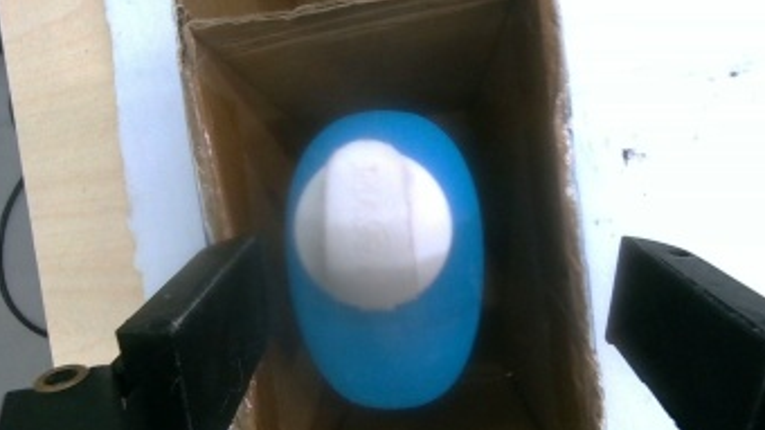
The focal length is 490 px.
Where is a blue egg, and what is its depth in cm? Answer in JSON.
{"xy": [383, 228], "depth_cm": 9.2}
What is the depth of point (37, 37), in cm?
32.8
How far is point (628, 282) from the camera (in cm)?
9.7
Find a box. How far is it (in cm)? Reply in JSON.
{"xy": [309, 50], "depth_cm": 15.2}
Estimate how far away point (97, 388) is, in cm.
6.2
